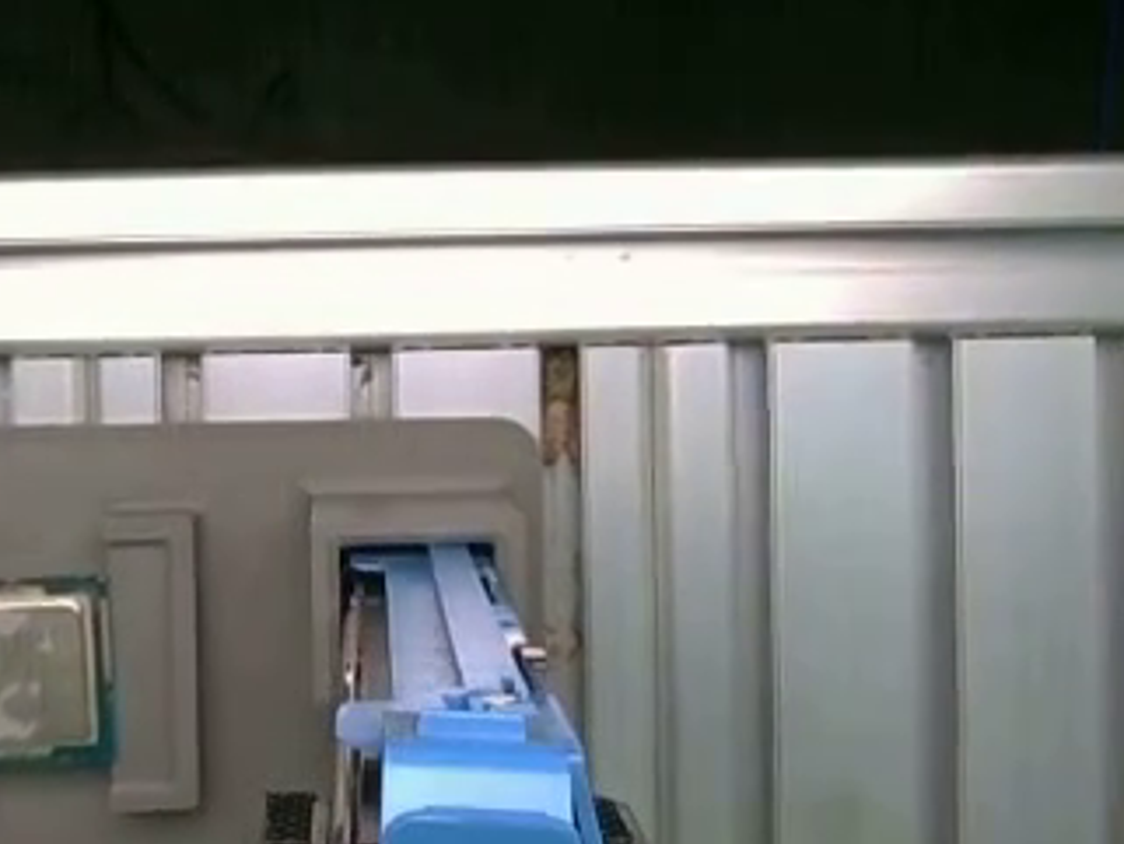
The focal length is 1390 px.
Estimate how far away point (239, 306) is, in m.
0.293
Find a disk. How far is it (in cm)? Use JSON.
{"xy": [467, 807], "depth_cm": 12.8}
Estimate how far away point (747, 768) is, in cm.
29.6
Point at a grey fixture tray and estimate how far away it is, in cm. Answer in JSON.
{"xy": [208, 509], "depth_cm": 28.2}
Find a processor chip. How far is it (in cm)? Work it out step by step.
Location: (19, 674)
Endpoints: (14, 584), (19, 766)
Size in pixels = √((19 − 14)² + (766 − 584)²) = 182 px
Actual size ≈ 3.6 cm
Distance from the camera = focal length × actual size ÷ size in pixels = 1390 × 3.6 ÷ 182 = 27.5 cm
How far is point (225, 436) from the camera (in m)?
0.285
